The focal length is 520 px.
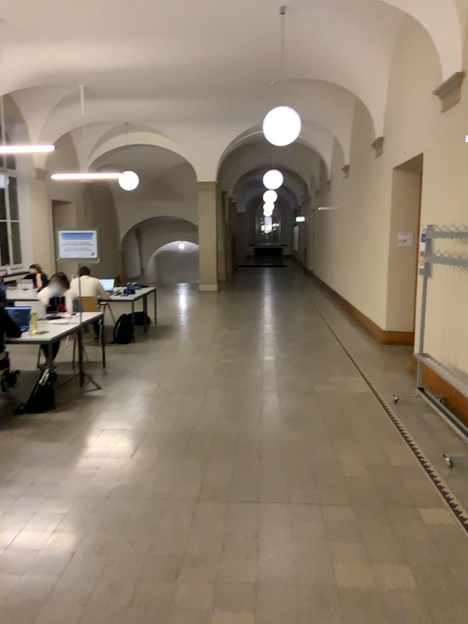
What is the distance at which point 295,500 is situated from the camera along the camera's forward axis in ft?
11.1

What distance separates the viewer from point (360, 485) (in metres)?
3.58

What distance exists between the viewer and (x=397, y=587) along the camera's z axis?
8.34 ft

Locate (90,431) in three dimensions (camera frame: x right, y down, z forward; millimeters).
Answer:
(-1243, 1099, 4496)

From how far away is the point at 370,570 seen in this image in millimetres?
2670

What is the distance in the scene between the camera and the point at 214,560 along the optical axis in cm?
276

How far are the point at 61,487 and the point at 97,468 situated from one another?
0.34m

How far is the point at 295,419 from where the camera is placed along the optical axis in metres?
4.77

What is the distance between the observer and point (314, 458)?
401 centimetres

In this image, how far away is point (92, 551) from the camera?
111 inches

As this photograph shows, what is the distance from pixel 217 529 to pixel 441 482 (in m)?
1.63

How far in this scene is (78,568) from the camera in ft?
8.80

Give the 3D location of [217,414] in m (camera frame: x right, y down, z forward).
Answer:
(-0.15, 1.03, 4.89)

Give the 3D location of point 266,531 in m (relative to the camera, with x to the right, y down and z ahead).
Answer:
(0.19, 1.32, 3.02)

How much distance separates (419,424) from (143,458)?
7.96 ft
